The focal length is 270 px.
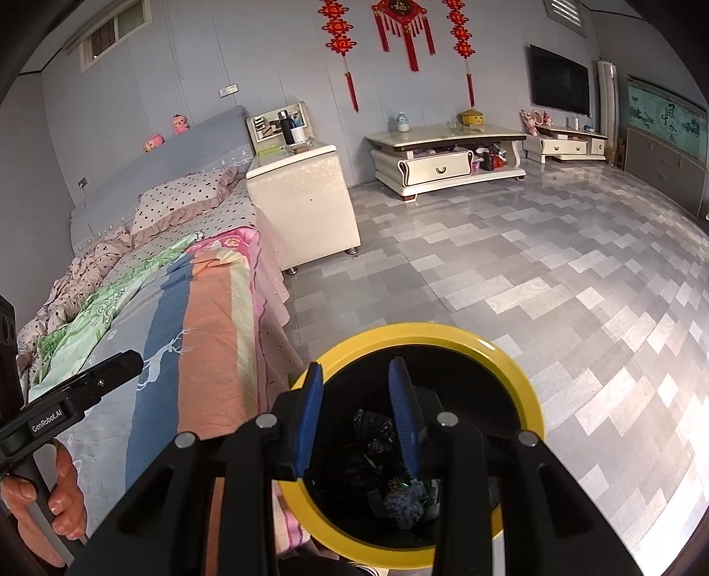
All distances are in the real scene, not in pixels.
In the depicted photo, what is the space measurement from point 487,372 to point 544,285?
1.050 meters

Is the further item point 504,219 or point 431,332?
point 504,219

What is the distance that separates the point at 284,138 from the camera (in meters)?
1.717

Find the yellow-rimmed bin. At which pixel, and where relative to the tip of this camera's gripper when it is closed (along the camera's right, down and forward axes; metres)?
(529,401), offset (0.175, 0.063, 0.091)

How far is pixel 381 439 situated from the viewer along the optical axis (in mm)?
368

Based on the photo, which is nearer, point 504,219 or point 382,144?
point 504,219

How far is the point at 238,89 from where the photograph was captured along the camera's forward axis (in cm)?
156.6

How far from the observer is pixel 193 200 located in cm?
137.3

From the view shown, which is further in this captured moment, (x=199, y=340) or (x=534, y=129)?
(x=534, y=129)

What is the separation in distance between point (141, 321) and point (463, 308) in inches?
44.12

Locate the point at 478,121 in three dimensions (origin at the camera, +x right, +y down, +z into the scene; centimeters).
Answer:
(118.7, -173.5, 198.9)

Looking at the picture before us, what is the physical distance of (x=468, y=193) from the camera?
1.869 meters

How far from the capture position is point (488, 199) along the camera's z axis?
1.748 m

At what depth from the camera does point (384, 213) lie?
5.996 feet

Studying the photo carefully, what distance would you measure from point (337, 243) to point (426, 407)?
1.379m

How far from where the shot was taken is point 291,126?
1.570m

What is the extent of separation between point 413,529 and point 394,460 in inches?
4.74

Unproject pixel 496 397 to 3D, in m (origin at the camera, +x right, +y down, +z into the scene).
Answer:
(0.161, 0.109, 0.267)
